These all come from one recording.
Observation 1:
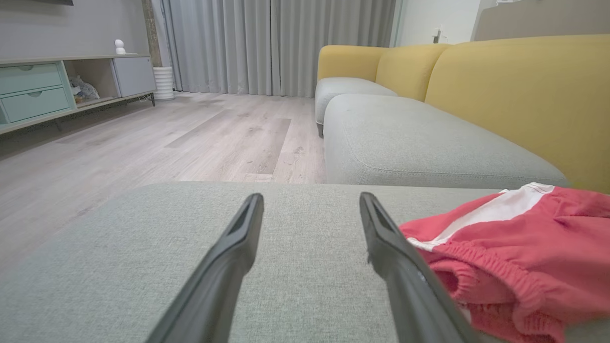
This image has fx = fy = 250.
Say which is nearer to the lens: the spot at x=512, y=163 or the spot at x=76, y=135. spot at x=512, y=163
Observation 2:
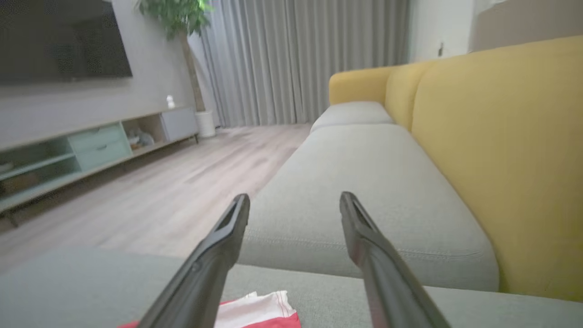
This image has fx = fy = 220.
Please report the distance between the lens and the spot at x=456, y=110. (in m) 0.68
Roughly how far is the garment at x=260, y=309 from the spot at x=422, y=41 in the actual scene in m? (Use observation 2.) 2.74
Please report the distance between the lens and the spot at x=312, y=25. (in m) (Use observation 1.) 3.18
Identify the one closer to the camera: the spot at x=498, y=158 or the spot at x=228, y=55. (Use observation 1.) spot at x=498, y=158
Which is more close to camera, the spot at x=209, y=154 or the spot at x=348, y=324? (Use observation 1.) spot at x=348, y=324
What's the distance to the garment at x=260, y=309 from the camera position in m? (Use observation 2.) 0.28
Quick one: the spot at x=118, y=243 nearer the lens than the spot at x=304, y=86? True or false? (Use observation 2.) true
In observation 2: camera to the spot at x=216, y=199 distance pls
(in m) 1.43
